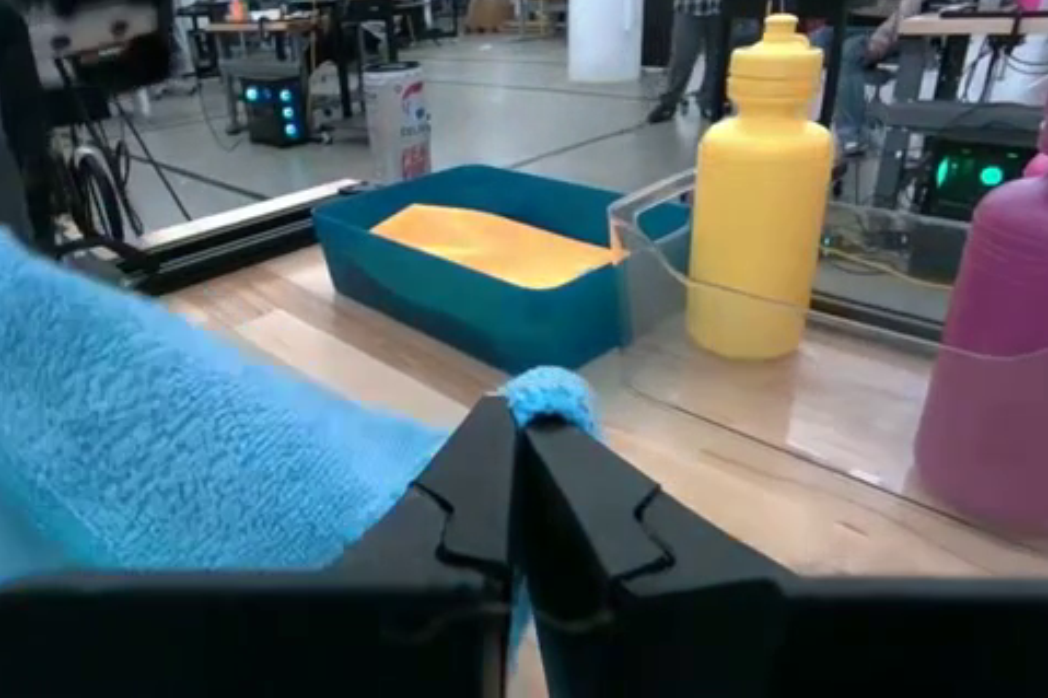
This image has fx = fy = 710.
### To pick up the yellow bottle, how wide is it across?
The estimated width of the yellow bottle is 6.9 cm.

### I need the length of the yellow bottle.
The actual length of the yellow bottle is close to 18.3 cm.

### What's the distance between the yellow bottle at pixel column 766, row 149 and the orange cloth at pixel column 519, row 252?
The vector from the yellow bottle at pixel column 766, row 149 to the orange cloth at pixel column 519, row 252 has a length of 20.9 cm.

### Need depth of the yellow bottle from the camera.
The yellow bottle sits 38.7 cm from the camera.

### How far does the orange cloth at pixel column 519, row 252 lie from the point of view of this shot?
Looking through the camera, the orange cloth at pixel column 519, row 252 is about 55.4 cm away.

